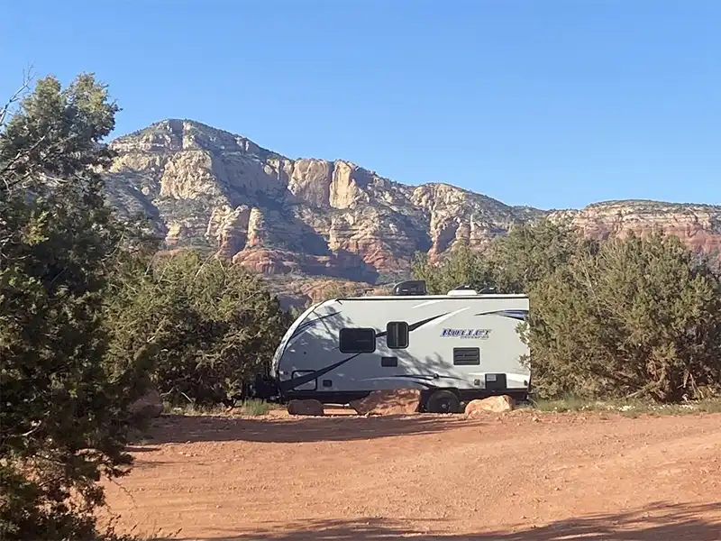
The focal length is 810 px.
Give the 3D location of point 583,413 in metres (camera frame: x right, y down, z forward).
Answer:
(4.47, 2.86, 16.19)

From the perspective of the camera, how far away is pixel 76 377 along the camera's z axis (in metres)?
5.99

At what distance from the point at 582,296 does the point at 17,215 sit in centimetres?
1454

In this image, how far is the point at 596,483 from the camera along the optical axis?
31.2ft

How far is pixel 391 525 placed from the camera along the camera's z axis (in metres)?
7.84

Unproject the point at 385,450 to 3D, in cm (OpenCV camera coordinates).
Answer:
(38, 276, 1240)

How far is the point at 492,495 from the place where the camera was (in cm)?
925

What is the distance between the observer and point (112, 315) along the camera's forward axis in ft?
54.2

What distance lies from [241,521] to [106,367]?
2.24 metres

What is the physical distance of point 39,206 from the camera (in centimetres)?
916

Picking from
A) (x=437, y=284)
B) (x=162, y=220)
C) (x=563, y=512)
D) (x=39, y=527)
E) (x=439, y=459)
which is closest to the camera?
(x=39, y=527)

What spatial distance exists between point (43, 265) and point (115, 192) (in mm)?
66475

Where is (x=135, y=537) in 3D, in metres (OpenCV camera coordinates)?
(-1.85, 2.20, 6.65)

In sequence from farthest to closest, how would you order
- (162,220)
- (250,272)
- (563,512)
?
(162,220)
(250,272)
(563,512)

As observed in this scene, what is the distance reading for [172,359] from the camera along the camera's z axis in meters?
19.7

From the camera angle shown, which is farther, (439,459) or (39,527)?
(439,459)

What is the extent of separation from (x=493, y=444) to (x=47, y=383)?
8168mm

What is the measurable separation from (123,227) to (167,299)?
2.09 metres

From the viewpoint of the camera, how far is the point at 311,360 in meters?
19.5

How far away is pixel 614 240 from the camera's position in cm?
2111

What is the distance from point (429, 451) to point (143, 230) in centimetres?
1073

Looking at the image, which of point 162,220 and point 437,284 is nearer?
point 437,284

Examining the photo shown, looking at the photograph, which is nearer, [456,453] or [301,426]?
[456,453]
